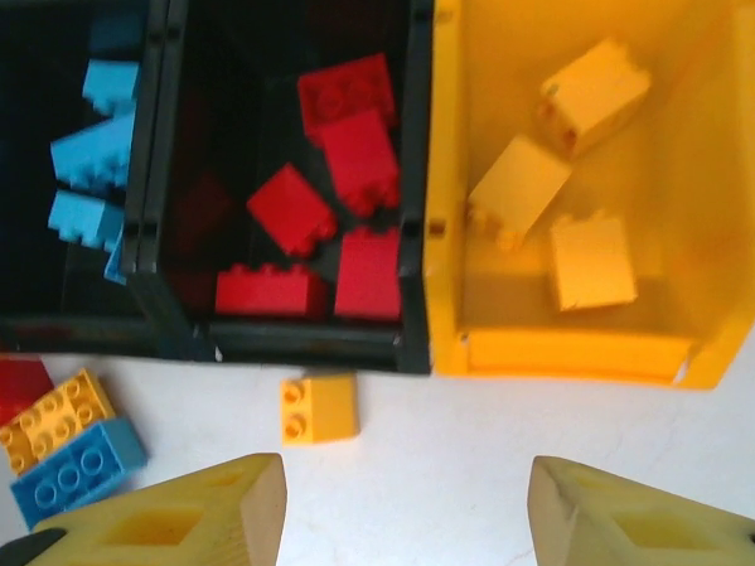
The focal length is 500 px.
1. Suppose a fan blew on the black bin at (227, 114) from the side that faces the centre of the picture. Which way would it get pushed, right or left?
left
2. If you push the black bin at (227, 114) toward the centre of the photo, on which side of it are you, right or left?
left
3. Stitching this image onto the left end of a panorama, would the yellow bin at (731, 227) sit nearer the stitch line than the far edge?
yes
